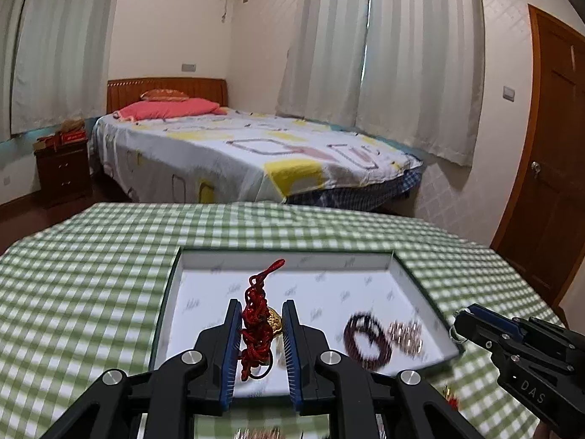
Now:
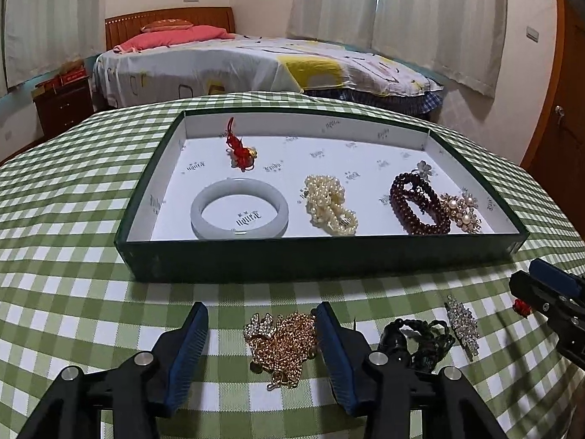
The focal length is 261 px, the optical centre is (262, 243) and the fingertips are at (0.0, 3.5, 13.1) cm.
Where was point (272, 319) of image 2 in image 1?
[249, 433]
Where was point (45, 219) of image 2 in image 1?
[70, 334]
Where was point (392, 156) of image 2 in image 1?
[355, 284]
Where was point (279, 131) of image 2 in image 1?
[260, 266]
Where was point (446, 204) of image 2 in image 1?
[393, 333]
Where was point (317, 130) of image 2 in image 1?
[293, 265]
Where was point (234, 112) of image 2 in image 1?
[223, 252]
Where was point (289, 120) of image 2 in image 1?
[269, 258]
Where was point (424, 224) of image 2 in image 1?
[367, 360]
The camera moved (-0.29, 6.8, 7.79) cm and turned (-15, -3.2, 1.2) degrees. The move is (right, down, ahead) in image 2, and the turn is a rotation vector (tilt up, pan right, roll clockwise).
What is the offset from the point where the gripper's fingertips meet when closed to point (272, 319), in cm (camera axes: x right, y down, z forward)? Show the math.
Same point in image 1: (249, 433)
Lens distortion: too large to triangulate
Estimated depth ≈ 13.0 cm
Right of the camera = (x - centre x) · depth / focal length = (272 - 262) · 13.0 / 261 = 0.5 cm
Down from the camera = (y - centre y) · depth / focal length = (319 - 243) · 13.0 / 261 = 3.8 cm
Offset = (right, down, depth) - fingertips = (0.5, 3.8, 13.0) - (0.0, 3.5, 13.1) = (0.5, 0.3, -0.1) cm
Between the fingers? yes
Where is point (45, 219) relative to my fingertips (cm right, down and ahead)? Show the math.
Same point in image 1: (70, 334)
Lens distortion: too large to triangulate
Estimated depth ≈ 18.1 cm
Right of the camera ≈ -20.5 cm
Down from the camera ≈ -2.3 cm
Offset = (right, down, depth) - fingertips = (-20.5, -2.3, 18.1) - (0.0, 3.5, 13.1) = (-20.5, -5.8, 5.0) cm
Between the fingers? no
